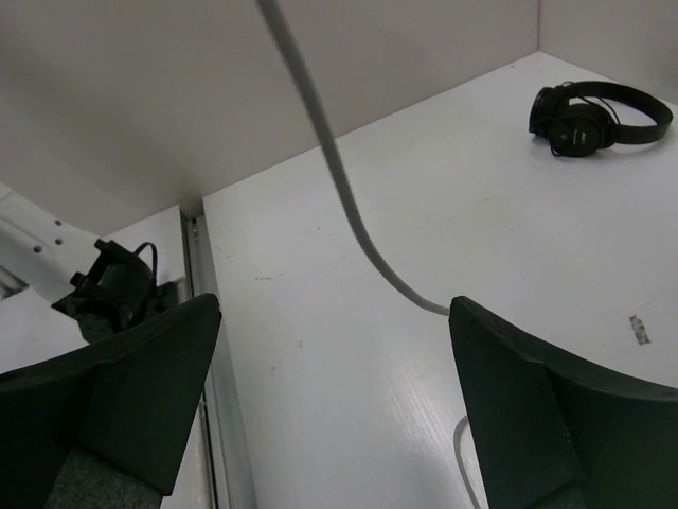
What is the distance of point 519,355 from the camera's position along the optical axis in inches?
3.54

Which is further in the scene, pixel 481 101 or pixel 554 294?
pixel 481 101

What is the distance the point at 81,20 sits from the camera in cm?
52.4

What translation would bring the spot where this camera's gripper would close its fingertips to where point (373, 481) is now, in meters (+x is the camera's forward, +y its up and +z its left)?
(0.206, -0.179, -0.027)

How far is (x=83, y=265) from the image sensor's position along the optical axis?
16.01 inches

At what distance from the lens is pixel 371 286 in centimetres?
50.5

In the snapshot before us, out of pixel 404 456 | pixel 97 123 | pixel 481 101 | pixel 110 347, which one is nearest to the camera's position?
pixel 110 347

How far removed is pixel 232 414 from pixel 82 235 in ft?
0.781

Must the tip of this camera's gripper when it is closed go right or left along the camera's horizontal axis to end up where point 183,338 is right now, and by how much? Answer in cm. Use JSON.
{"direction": "left", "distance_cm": 4.1}

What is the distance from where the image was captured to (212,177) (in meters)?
0.725

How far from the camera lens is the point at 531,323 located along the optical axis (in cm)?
41.8

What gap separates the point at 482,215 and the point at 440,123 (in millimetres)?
243

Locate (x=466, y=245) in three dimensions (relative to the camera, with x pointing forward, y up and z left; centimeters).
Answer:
(51.0, 0.7, -14.5)

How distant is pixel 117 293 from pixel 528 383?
0.434 m

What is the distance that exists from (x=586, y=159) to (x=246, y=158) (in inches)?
20.83

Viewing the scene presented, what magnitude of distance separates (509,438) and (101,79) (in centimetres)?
67.1

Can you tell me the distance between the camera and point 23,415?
0.061 metres

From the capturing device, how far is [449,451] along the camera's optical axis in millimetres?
357

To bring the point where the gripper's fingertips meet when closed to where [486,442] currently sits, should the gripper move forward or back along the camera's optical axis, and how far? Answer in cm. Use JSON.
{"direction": "back", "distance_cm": 4.0}

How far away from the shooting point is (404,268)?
51.1cm

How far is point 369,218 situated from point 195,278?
0.269 metres

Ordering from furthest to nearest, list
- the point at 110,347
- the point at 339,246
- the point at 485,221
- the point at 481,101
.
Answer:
the point at 481,101, the point at 339,246, the point at 485,221, the point at 110,347

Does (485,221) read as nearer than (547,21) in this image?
Yes

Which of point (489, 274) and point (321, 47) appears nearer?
point (489, 274)

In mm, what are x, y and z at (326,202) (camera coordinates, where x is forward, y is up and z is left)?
(643, 76, 33)

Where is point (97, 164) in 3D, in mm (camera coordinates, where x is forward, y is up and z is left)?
(643, 135, 391)

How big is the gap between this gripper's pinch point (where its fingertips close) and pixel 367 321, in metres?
0.329
